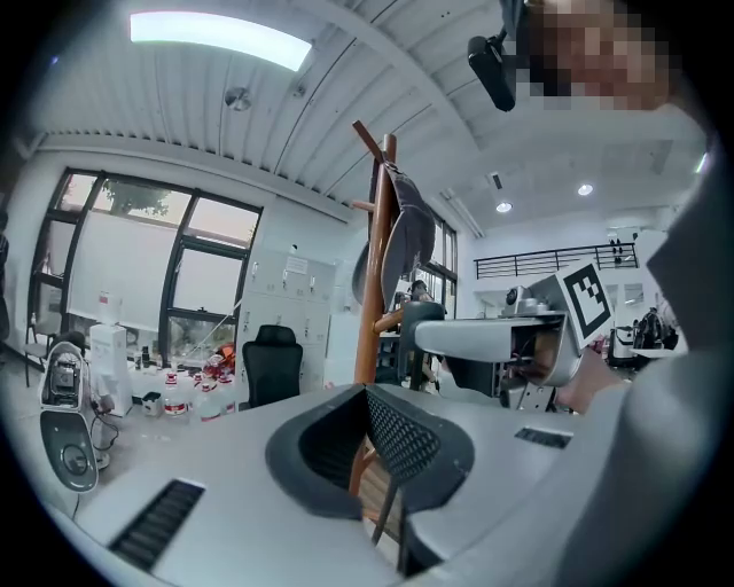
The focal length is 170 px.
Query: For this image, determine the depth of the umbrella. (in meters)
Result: can't see any umbrella
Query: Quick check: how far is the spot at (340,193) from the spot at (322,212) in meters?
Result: 0.38
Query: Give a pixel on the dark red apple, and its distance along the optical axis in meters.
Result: not visible
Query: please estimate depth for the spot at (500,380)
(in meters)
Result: 0.14
